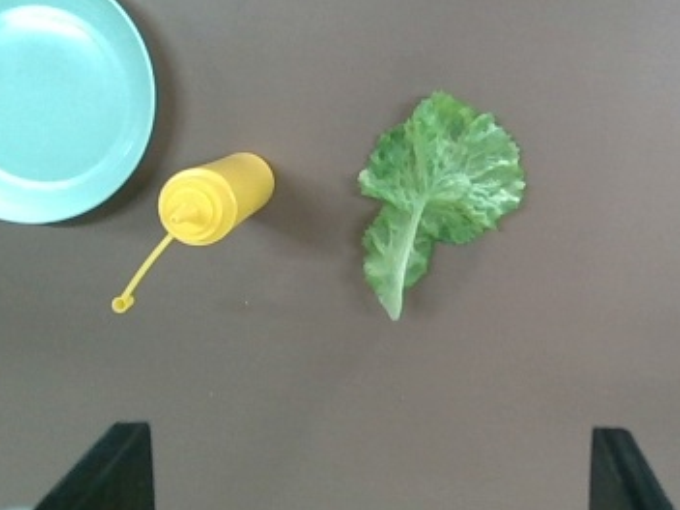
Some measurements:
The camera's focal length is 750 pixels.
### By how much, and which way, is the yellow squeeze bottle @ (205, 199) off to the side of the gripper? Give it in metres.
0.119 m left

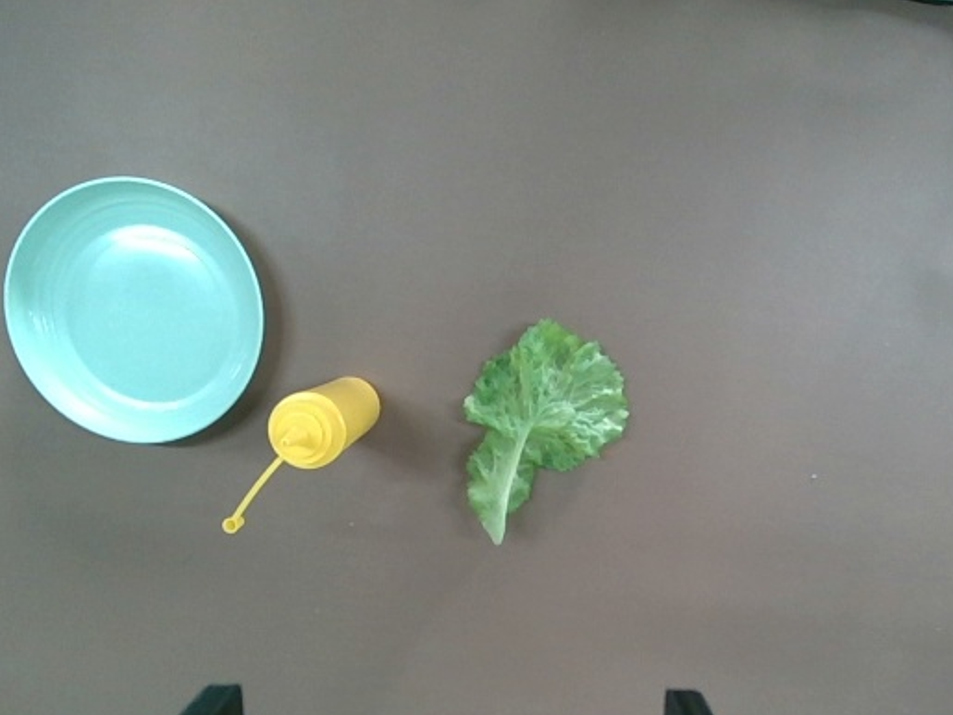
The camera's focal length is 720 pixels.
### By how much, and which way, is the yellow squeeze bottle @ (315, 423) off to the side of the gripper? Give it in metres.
0.102 m left

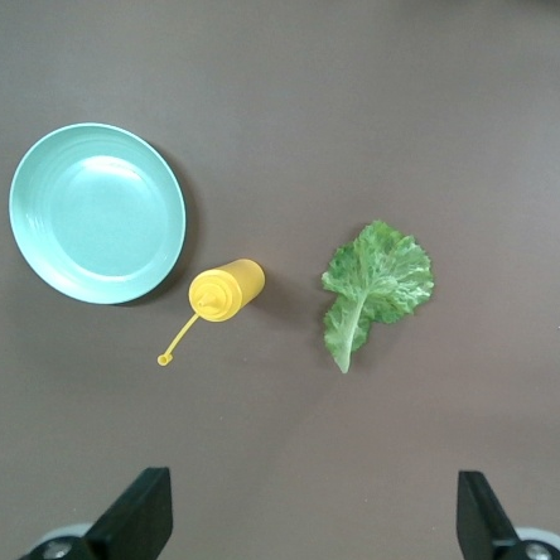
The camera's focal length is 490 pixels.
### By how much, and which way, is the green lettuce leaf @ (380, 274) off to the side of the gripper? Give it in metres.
0.047 m right

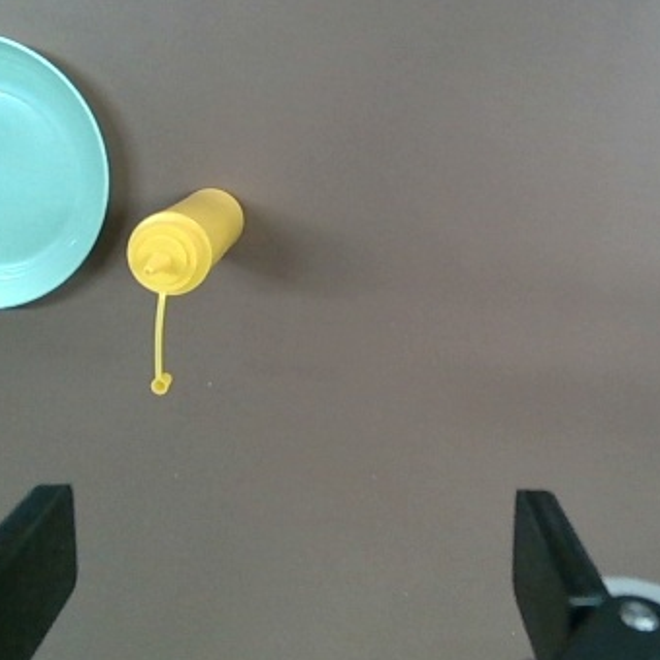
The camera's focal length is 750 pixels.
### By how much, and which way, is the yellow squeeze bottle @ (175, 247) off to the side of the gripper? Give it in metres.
0.081 m left

